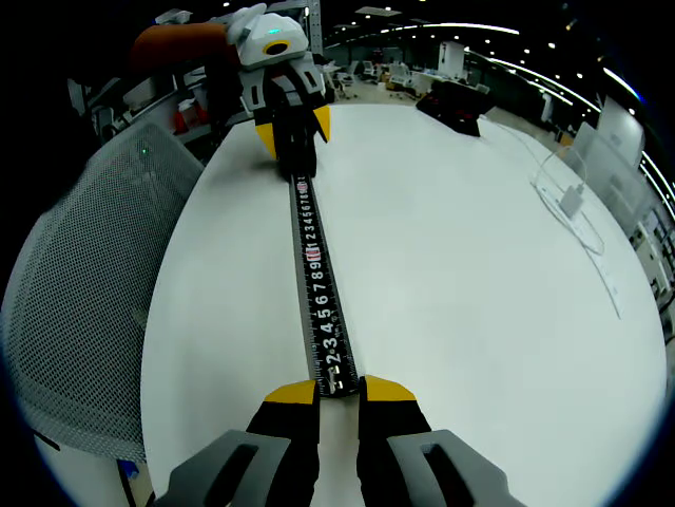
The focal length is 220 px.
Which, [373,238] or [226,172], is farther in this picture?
[226,172]

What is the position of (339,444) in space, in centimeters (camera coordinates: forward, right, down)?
(10.2, -0.1, 10.3)

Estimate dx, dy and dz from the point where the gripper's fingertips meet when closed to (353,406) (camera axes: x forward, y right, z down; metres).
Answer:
(-0.010, 0.004, 0.020)

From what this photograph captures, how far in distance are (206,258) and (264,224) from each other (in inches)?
2.66

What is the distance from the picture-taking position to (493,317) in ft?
0.49

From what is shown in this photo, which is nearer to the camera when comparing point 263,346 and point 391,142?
point 263,346

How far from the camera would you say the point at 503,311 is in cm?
15.1

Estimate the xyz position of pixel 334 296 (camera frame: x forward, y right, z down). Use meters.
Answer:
(0.153, -0.004, 0.019)

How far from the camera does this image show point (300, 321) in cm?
15.2

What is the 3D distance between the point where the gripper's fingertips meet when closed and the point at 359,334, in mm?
29

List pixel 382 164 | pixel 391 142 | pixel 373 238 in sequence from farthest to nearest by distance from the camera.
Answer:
1. pixel 391 142
2. pixel 382 164
3. pixel 373 238

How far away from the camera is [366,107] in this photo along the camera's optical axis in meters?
0.46

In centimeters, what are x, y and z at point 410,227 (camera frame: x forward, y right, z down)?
(20.4, 6.8, -3.9)

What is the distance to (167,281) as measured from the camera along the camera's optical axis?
17.3 cm

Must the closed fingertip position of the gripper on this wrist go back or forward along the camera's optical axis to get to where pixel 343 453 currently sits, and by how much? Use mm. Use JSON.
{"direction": "back", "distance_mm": 27}

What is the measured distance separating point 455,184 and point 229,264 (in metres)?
0.28

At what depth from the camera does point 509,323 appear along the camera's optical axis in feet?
0.47

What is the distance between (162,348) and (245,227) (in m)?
0.14

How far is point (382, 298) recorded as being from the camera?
6.39 inches

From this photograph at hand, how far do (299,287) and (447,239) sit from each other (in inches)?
5.66

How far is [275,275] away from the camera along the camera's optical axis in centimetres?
17.6

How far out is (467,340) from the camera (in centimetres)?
14.0

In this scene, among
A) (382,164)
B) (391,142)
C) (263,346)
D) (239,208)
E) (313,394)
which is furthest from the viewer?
(391,142)

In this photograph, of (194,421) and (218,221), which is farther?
(218,221)

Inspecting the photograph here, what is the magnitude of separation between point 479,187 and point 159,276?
40.3cm

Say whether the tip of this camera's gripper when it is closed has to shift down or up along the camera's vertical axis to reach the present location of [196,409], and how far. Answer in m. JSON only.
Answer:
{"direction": "down", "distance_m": 0.037}

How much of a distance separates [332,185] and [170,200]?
9.48 inches
